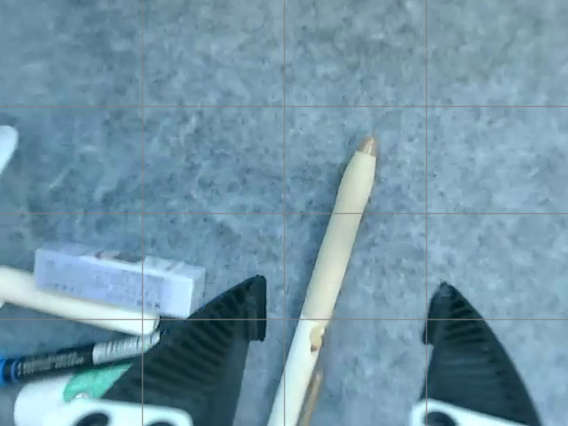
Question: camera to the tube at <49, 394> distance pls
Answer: Roughly 15.9 centimeters

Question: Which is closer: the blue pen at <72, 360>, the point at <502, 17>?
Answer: The point at <502, 17>

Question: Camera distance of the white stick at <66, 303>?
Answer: Roughly 15.4 centimeters

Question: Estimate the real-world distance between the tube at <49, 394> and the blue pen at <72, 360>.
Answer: Roughly 1.7 centimeters

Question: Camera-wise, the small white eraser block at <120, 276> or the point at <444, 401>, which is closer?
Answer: The point at <444, 401>

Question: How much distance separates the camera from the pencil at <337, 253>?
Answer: Roughly 14.9 centimeters

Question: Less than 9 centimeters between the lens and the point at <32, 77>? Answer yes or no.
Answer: No

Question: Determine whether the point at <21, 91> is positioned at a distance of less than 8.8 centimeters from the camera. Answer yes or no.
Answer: No

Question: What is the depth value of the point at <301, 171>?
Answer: Roughly 15.1 centimeters

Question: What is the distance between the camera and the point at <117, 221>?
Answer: Roughly 15.9 centimeters

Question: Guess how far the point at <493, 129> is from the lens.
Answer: Roughly 14.4 centimeters

